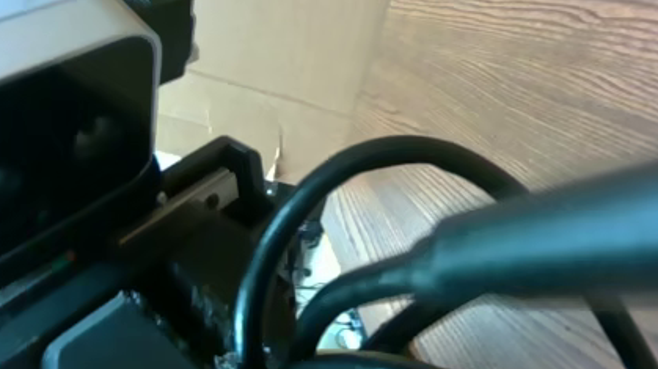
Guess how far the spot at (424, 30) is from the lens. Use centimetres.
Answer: It's roughly 68.5 centimetres from the lens.
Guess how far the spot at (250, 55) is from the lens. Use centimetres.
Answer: It's roughly 85.6 centimetres from the lens.
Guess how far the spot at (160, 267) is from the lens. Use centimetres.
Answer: It's roughly 11.4 centimetres from the lens.
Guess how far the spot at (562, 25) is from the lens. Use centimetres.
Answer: It's roughly 41.6 centimetres from the lens.
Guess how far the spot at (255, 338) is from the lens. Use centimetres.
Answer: It's roughly 8.4 centimetres from the lens.
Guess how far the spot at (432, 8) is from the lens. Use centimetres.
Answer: It's roughly 67.9 centimetres from the lens.
